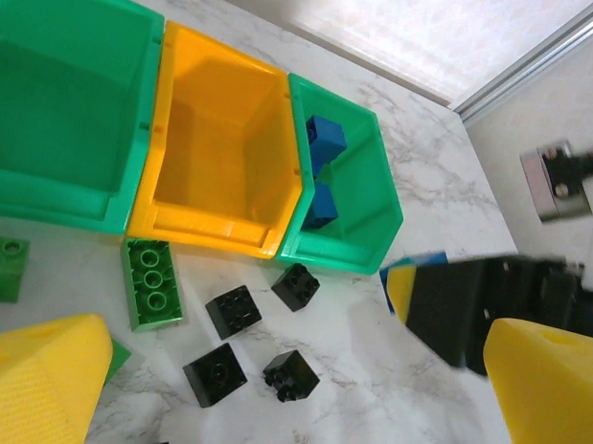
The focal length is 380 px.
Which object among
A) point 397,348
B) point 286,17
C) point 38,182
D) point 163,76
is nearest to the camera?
point 38,182

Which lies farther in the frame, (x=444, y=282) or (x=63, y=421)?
(x=444, y=282)

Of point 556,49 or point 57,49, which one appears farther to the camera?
point 556,49

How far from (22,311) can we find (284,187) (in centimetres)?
20.0

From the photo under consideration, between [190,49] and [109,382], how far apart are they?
0.891 ft

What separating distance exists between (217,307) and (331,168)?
0.246 meters

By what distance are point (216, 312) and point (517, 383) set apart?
23.8 cm

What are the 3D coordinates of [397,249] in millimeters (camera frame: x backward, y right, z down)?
(-476, 127, 35)

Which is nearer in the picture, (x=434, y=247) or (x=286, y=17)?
(x=434, y=247)

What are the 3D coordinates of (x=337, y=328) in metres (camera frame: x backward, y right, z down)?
(-0.366, 0.040, 0.104)

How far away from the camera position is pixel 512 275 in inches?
7.08

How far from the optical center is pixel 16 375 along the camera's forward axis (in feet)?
0.216

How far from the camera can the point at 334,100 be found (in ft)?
1.303

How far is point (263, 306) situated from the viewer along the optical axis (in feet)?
1.089

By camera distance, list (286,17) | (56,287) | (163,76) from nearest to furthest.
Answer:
1. (56,287)
2. (163,76)
3. (286,17)

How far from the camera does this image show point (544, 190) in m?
0.190

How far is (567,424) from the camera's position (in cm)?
6.9

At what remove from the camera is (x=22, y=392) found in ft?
0.221

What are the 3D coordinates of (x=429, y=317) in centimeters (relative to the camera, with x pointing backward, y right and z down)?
(-20.0, 7.1, 5.1)

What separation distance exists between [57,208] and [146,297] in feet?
0.273

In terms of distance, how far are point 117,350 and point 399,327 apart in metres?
0.296

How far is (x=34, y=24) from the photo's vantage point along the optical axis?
0.288 meters

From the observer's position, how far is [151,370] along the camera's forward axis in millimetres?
259
